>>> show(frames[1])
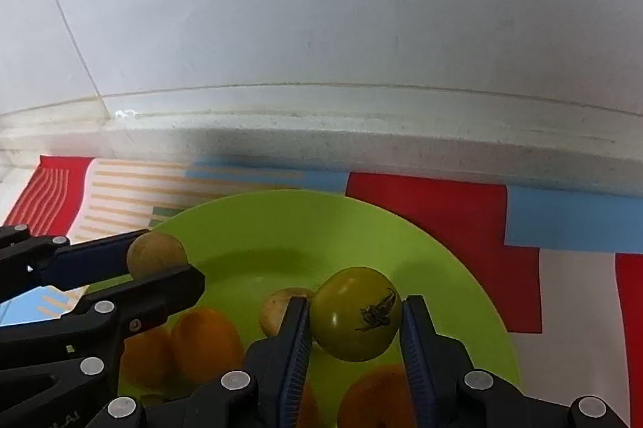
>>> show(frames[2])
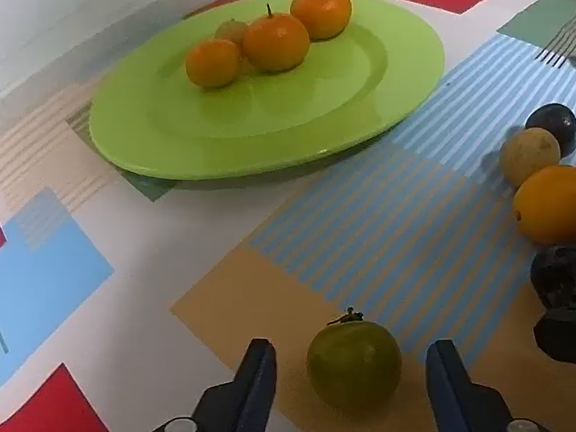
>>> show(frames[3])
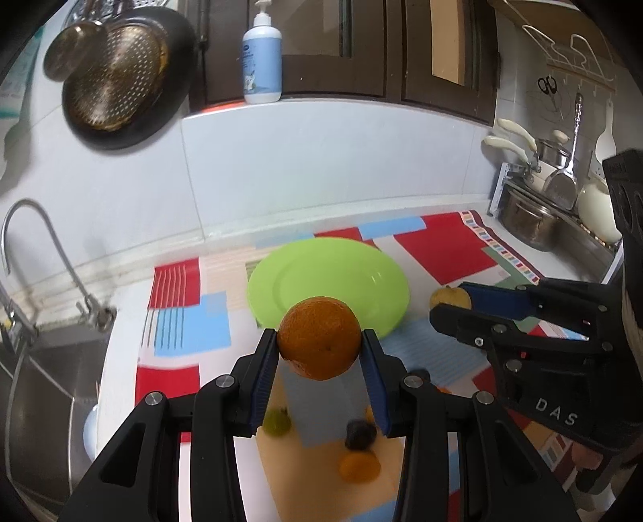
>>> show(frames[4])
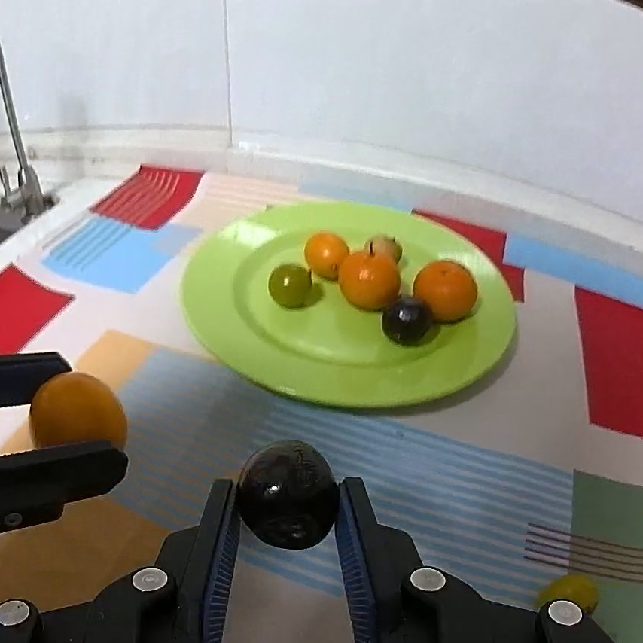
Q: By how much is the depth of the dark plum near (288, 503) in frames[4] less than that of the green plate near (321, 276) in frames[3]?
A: 25.7 cm
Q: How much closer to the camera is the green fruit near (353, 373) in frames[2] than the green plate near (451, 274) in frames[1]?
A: 4.8 cm
